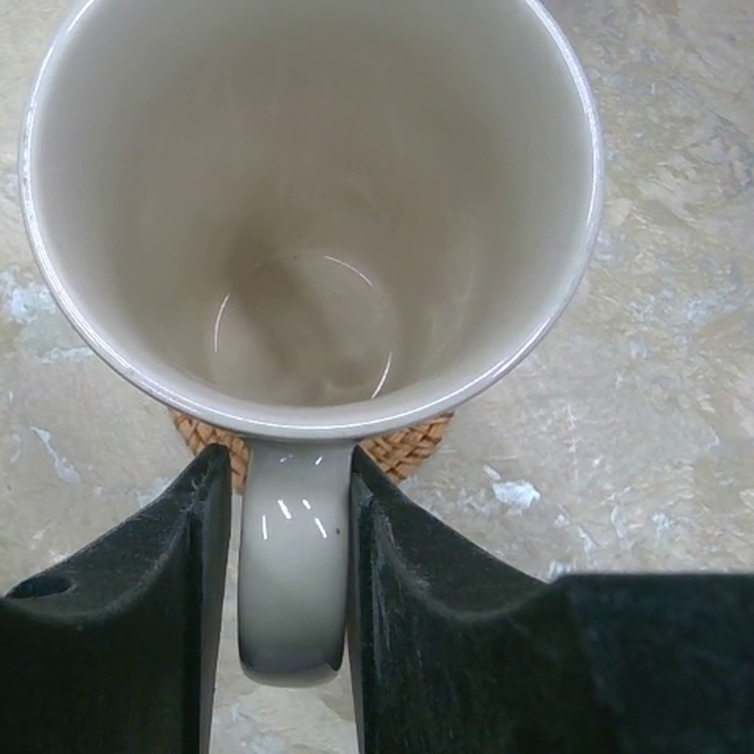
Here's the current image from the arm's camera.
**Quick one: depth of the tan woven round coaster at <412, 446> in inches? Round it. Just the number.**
9

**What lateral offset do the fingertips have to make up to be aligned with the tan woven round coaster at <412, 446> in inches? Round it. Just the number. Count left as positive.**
-2

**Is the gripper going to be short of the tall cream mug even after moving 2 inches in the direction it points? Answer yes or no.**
Yes

